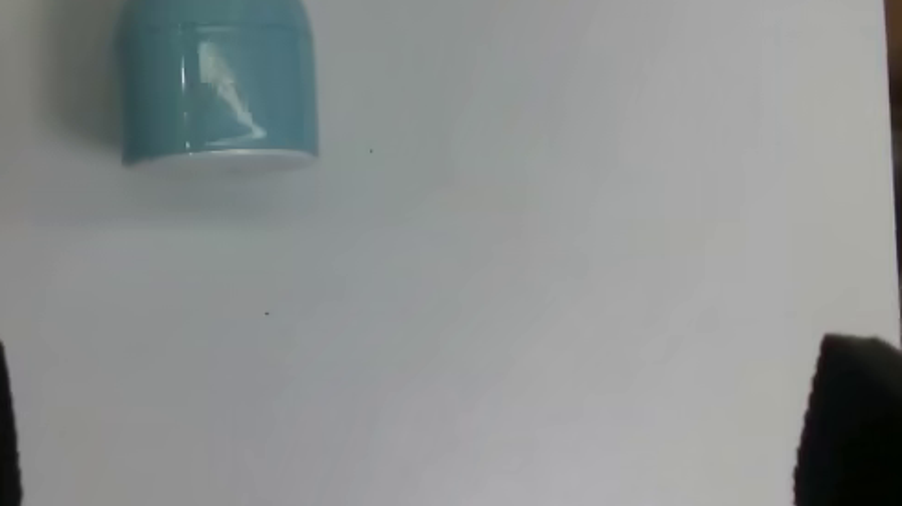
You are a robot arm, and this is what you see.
[INFO] fingers to the pencil sharpener at x=218, y=37 forward along the tool axis: 208 mm
[INFO] the pencil sharpener at x=218, y=37 left/right of gripper: left
